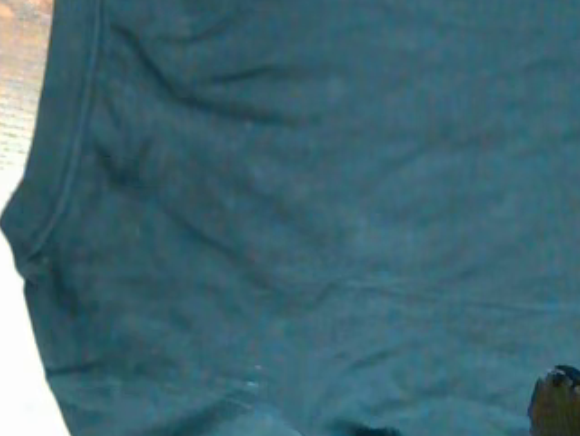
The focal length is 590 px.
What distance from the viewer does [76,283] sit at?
0.933 ft

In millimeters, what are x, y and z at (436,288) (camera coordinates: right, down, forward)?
(81, 39, 334)

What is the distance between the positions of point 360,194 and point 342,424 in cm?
13.6

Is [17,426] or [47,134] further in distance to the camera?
[17,426]

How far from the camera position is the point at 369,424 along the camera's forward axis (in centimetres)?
34.9

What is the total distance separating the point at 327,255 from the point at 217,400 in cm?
9.9

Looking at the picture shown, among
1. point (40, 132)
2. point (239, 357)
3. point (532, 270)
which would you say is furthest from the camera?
point (532, 270)

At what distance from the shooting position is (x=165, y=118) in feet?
0.888

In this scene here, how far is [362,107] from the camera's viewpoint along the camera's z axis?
0.962 ft

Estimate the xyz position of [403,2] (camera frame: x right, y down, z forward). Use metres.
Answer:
(0.055, -0.105, 0.283)

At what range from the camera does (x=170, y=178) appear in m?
0.280

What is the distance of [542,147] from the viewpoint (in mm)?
324

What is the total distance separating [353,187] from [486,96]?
84mm

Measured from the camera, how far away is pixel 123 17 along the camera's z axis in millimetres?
253

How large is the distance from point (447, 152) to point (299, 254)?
0.094 m

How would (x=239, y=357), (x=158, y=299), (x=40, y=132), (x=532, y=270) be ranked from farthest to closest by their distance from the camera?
(x=532, y=270)
(x=239, y=357)
(x=158, y=299)
(x=40, y=132)

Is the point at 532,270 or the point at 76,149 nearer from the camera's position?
the point at 76,149

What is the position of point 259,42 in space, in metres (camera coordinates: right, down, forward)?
(-0.015, -0.082, 0.271)

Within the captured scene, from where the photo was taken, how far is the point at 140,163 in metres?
0.274

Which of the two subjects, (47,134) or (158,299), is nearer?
(47,134)

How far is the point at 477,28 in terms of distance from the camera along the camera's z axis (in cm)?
29.6

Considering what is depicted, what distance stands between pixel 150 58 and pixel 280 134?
0.235 ft

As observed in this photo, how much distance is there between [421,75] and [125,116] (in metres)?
0.147
